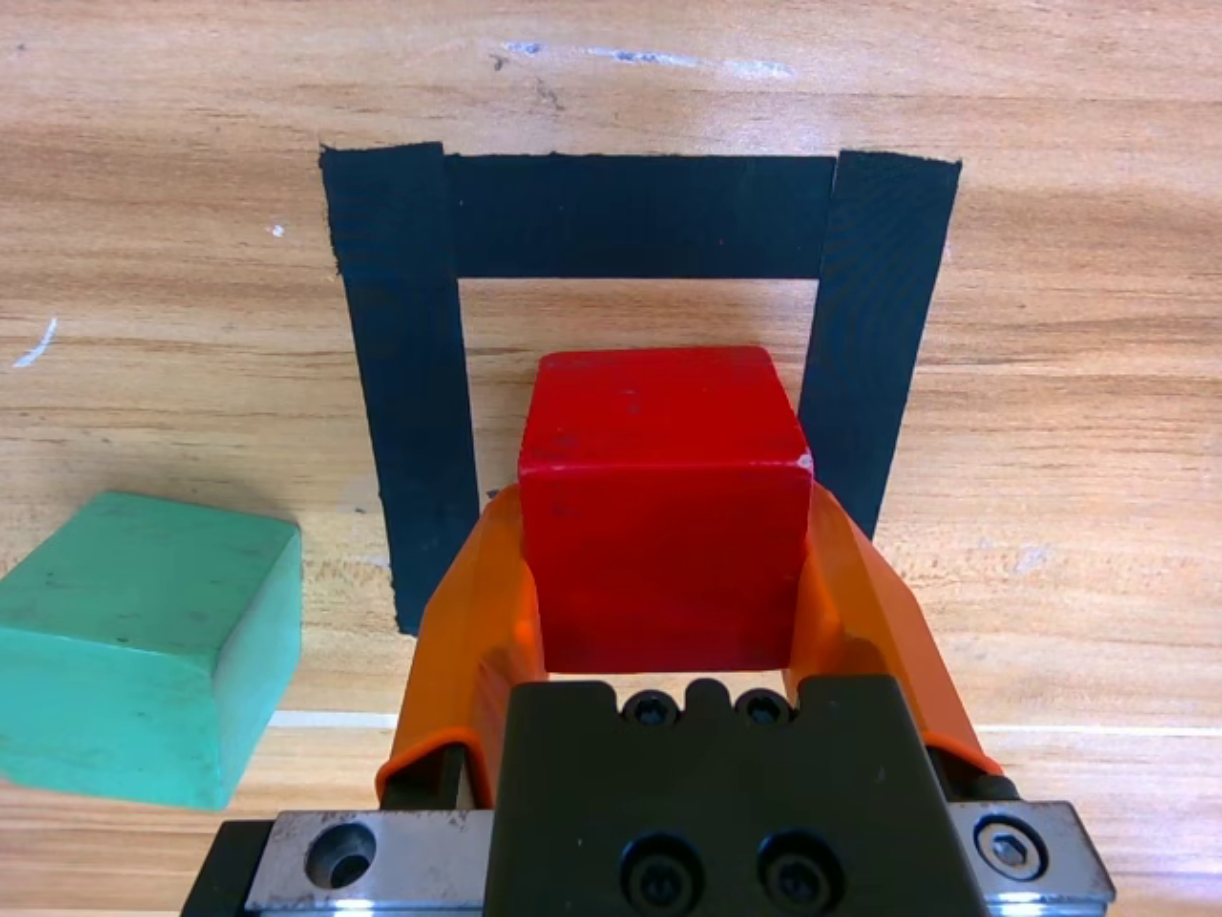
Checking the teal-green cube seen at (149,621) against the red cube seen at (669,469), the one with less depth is the red cube.
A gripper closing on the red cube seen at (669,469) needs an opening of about 1.5 inches.
